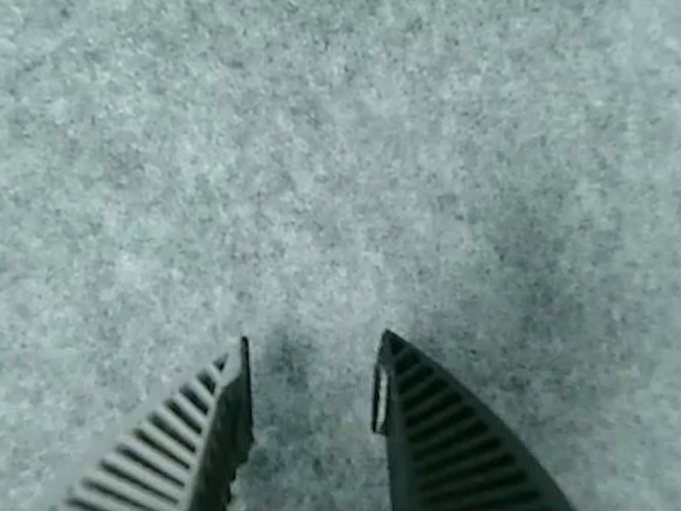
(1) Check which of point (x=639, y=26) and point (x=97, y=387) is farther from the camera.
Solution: Point (x=639, y=26).
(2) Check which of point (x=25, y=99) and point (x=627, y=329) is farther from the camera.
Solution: Point (x=627, y=329).
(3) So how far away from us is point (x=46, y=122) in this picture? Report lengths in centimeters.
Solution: Roughly 12.6 cm.
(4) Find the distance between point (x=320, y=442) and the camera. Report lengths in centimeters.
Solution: Roughly 13.6 cm.
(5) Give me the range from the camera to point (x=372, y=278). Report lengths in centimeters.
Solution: Roughly 13.8 cm.
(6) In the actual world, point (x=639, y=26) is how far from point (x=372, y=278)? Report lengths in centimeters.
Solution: Roughly 7.8 cm.
